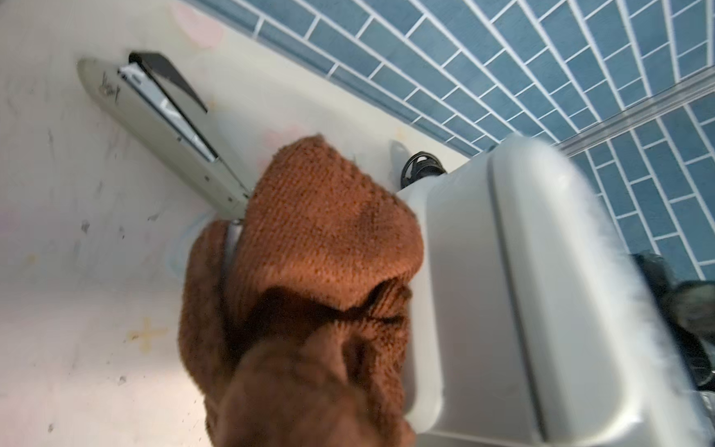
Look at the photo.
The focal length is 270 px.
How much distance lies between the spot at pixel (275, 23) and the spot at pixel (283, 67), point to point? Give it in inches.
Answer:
Roughly 2.1 inches.
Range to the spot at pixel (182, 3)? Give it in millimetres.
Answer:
Roughly 302 millimetres.
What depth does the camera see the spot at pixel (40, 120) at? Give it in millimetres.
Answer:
Roughly 188 millimetres.
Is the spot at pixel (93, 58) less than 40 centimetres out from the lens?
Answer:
Yep.
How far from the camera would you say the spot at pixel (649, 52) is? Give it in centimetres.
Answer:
Roughly 52.7 centimetres.
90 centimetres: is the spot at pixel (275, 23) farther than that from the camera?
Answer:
Nope.
